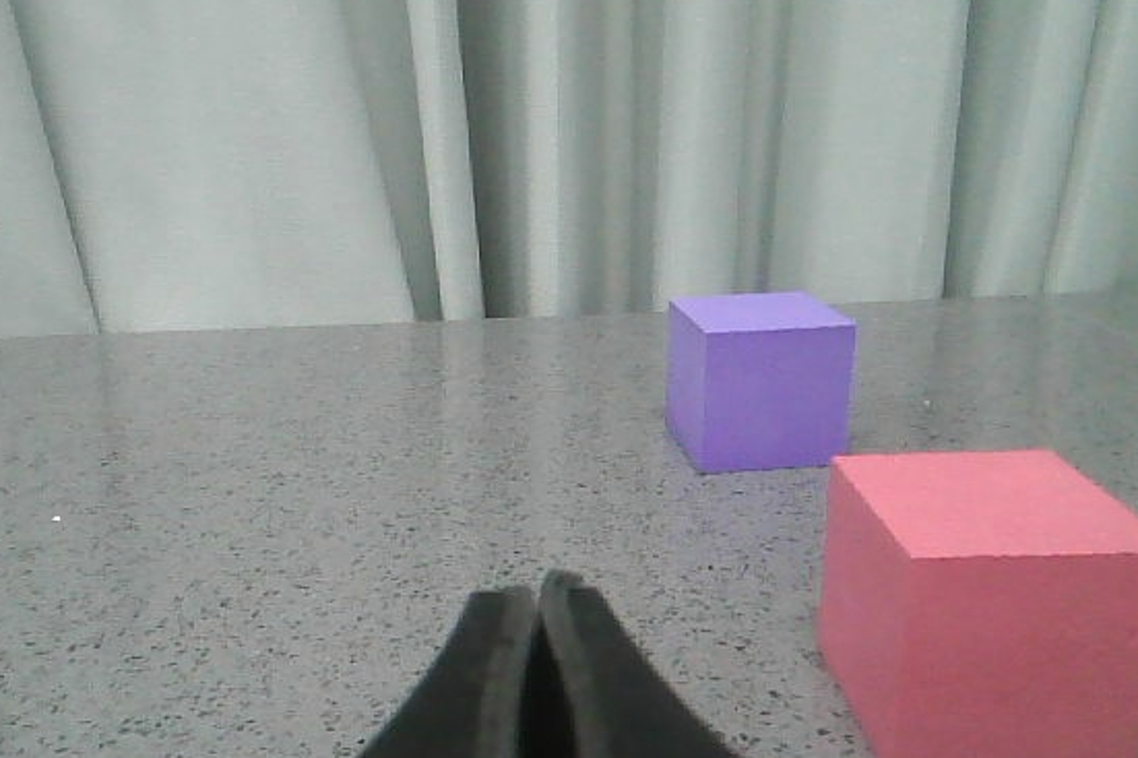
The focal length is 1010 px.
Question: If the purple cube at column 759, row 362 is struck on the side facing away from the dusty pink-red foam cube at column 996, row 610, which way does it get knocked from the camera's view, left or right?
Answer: Right

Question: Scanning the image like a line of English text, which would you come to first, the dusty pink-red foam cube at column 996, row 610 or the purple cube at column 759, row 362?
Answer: The purple cube

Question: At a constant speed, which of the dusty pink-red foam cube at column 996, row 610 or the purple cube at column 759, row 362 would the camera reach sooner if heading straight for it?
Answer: The dusty pink-red foam cube

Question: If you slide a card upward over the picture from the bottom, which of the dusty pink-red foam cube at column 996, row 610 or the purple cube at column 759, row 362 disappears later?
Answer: The purple cube

